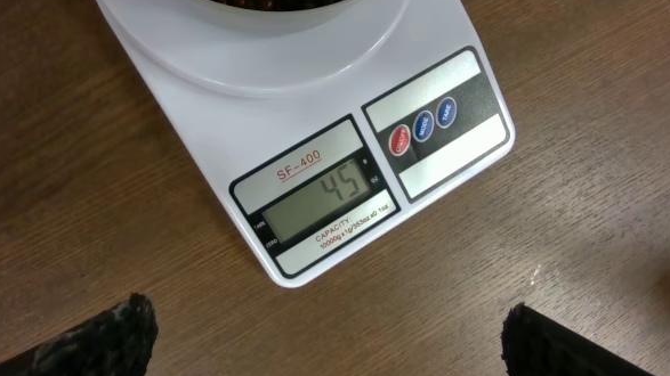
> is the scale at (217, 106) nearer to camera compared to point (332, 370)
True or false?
True.
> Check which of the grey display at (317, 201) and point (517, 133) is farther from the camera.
point (517, 133)
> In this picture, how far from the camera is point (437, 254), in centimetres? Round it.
21
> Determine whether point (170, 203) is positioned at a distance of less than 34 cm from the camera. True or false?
True.
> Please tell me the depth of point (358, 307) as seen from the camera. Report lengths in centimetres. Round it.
20
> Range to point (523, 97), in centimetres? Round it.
22
